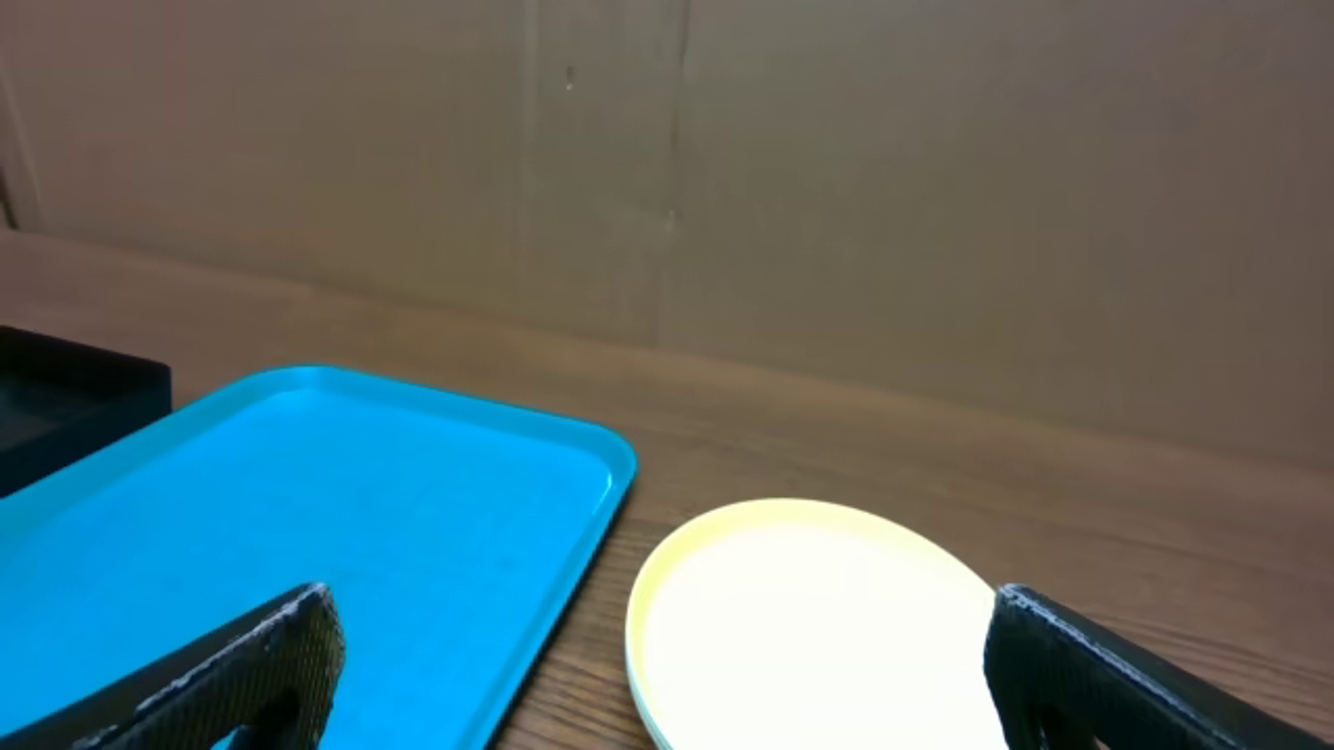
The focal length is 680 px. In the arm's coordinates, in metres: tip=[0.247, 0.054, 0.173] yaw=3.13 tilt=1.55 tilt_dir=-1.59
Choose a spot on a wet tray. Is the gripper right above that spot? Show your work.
Wet tray: at (420, 496)
Where the gripper would land: below the image
Gap right in the image ≈ -0.132 m
Gap up in the image ≈ 0.266 m
Image right, in the arm's axes = (cos(yaw), sin(yaw)) = (cos(3.13), sin(3.13)) = (-1.000, 0.012)
Image up, in the arm's axes = (-sin(yaw), cos(yaw)) = (-0.012, -1.000)
Move = gap right × image right + gap up × image up = -0.132 × (-1.000, 0.012) + 0.266 × (-0.012, -1.000) = (0.129, -0.268) m
Target = tip + move = (0.247, 0.054) + (0.129, -0.268) = (0.376, -0.214) m
Length of the move = √(0.129² + (-0.268)²) = 0.297 m
Lined up (within 0.02 m)? 0.297 ≥ 0.02, so no
